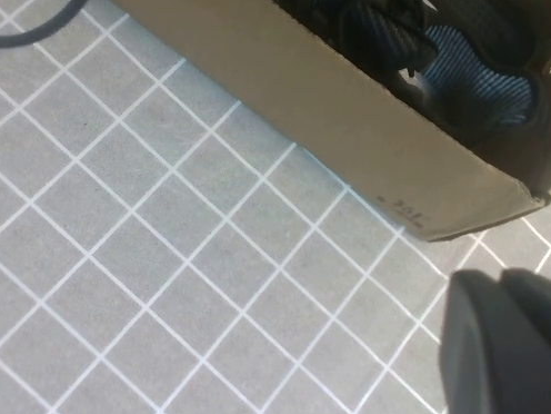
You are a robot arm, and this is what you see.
### How far off is the box near (336, 131) from whoever took this picture? Answer "absent" if you can't see it.
421 millimeters

### What distance separates the spot at (166, 175) from the spot at (504, 121)?
219 millimeters

